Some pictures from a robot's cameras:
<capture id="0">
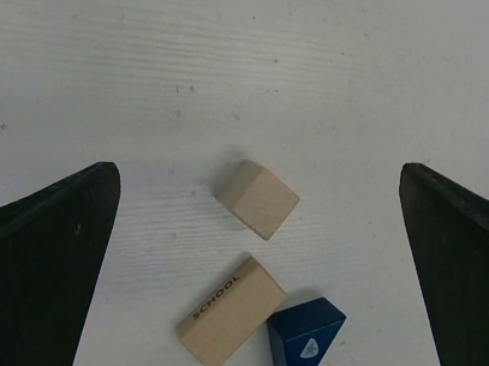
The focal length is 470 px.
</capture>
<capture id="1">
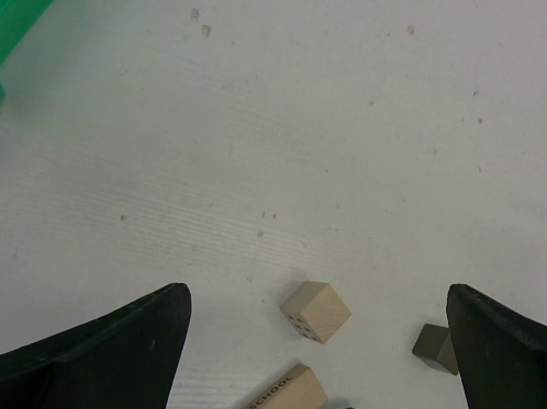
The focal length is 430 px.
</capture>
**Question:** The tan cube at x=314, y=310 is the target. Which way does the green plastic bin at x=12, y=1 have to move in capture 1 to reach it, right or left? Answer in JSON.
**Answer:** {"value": "right"}

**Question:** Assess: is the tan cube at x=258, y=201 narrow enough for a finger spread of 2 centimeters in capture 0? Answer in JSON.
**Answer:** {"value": false}

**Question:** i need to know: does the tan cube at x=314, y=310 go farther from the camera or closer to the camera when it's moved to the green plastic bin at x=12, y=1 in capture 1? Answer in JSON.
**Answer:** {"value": "closer"}

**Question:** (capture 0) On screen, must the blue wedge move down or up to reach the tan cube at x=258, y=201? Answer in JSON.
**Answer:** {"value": "up"}

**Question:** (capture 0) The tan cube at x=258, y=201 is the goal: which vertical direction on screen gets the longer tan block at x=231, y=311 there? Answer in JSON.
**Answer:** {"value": "up"}

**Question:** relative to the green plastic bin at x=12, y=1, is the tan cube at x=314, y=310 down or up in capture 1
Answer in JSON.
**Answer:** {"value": "down"}

